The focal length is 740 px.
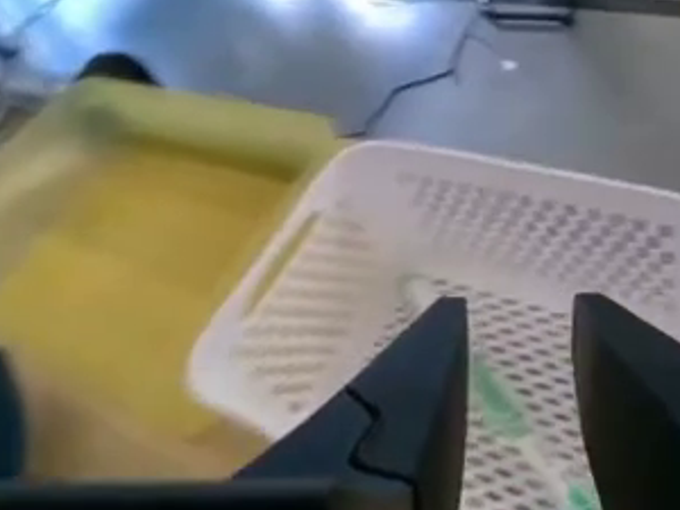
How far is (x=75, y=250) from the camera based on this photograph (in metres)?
0.548

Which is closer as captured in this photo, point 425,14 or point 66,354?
point 66,354

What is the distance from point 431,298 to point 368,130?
60.38 inches

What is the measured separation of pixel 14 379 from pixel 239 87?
1.890m

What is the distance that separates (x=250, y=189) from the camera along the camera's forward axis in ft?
1.691

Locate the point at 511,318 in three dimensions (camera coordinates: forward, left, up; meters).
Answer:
(0.369, -0.088, -0.032)

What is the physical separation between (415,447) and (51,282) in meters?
0.513

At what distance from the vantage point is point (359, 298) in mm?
393

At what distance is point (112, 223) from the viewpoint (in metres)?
0.551

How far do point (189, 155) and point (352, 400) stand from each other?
508 mm

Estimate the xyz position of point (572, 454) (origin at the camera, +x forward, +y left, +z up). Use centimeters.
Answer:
(31.5, -10.2, -8.7)

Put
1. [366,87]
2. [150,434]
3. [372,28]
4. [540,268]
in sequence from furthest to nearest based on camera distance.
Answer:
1. [372,28]
2. [366,87]
3. [150,434]
4. [540,268]

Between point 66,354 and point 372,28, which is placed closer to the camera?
point 66,354

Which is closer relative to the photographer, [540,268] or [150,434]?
[540,268]

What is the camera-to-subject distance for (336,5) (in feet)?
7.688

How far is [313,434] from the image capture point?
6.7cm

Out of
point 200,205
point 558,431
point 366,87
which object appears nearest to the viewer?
point 558,431

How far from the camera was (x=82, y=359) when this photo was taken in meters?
0.479

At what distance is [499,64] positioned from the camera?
6.005ft

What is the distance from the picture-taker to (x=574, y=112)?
1.622 m

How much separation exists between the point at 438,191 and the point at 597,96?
1413 millimetres

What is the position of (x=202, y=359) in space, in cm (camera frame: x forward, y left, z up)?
(32.6, 5.6, -4.3)

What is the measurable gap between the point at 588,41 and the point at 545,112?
264mm
